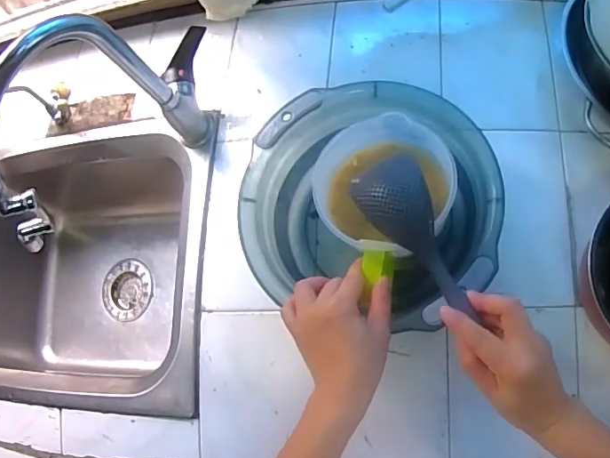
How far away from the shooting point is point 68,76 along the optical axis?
0.84 m

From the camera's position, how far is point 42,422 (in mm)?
677

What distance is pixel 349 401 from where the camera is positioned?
1.393 feet

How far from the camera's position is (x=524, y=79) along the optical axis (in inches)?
25.63

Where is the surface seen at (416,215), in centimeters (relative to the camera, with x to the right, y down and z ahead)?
(9.9, -1.2, 48.1)

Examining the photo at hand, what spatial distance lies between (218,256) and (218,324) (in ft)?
0.28

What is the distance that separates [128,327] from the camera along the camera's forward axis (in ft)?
3.01

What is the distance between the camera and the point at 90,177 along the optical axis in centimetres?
104.5

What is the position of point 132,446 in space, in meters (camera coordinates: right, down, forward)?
(-0.232, 0.262, 0.635)

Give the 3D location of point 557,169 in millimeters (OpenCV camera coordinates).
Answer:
(298, -76, 606)

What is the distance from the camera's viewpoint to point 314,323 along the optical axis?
461mm

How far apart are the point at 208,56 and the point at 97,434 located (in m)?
0.54

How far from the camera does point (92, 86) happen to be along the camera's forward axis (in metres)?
0.82

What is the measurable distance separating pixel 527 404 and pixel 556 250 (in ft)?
0.82

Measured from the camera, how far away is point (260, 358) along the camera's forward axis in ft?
2.06
